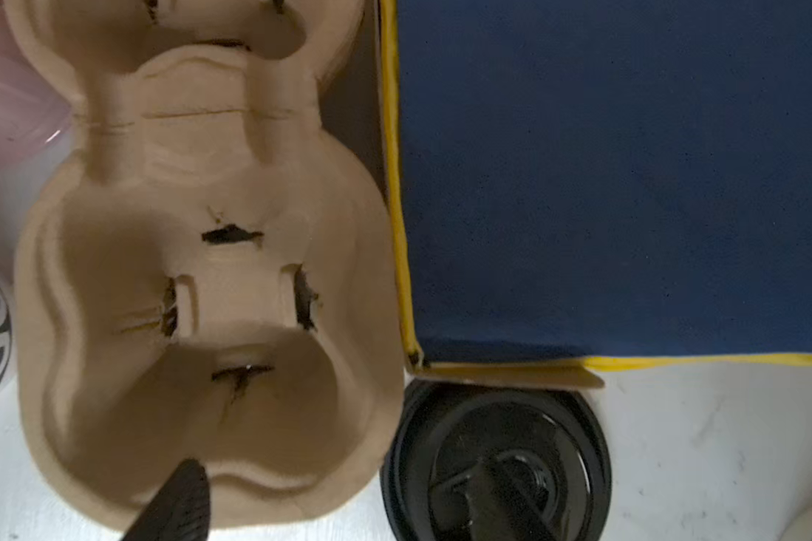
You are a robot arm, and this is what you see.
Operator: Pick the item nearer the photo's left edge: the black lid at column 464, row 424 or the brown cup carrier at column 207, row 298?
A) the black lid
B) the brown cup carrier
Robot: B)
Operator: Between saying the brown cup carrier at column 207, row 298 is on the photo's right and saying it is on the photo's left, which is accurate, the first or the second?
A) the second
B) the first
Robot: A)
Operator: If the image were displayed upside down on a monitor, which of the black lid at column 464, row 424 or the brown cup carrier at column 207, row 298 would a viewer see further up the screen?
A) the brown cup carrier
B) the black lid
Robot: B)
